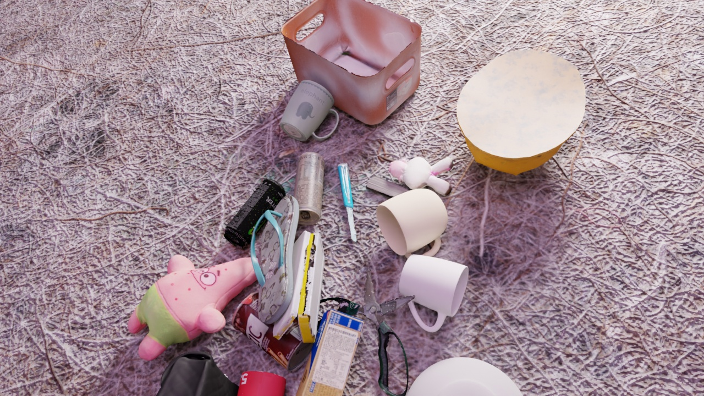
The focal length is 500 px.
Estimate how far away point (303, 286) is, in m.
0.763
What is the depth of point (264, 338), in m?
0.754
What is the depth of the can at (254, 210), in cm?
93.2
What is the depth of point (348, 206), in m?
0.935
